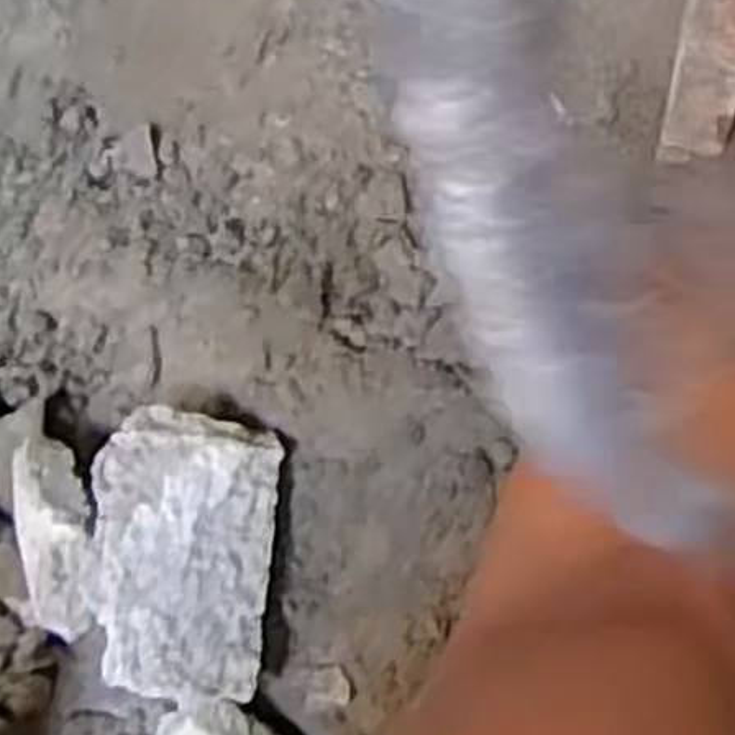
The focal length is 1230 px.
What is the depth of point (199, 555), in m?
0.64
